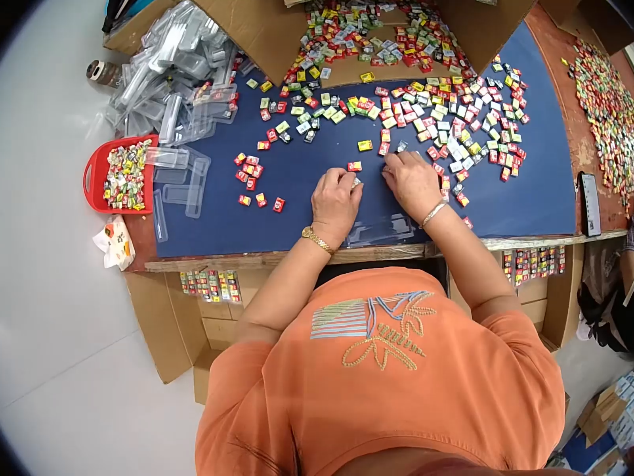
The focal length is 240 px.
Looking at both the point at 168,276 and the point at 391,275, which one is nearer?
the point at 391,275

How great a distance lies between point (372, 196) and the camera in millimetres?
458

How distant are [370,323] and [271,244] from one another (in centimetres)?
31.6

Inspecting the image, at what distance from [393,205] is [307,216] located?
0.171 metres

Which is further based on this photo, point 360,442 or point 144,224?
point 144,224

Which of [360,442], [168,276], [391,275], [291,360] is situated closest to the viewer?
[360,442]

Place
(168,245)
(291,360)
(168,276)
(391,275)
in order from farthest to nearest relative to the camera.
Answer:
(168,276) → (168,245) → (391,275) → (291,360)

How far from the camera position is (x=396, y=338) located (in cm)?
22.3

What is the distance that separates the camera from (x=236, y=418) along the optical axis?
16.8cm

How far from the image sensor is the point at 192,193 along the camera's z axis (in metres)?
0.514

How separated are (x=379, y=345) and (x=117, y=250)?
73.4cm

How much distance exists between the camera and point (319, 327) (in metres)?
0.250

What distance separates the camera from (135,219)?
0.570 meters

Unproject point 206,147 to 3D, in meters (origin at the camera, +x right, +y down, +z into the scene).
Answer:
(-0.259, -0.211, 0.500)

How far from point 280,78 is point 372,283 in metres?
0.454

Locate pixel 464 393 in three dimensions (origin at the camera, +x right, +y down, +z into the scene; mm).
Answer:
(127, 135, 151)

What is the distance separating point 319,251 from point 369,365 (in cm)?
22.2

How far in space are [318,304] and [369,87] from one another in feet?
1.384

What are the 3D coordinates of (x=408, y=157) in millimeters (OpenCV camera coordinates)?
(151, -134, 370)

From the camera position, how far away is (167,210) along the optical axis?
53.8 centimetres

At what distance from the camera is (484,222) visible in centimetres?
40.1

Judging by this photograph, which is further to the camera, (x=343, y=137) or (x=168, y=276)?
(x=168, y=276)

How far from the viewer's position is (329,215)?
39.8 centimetres
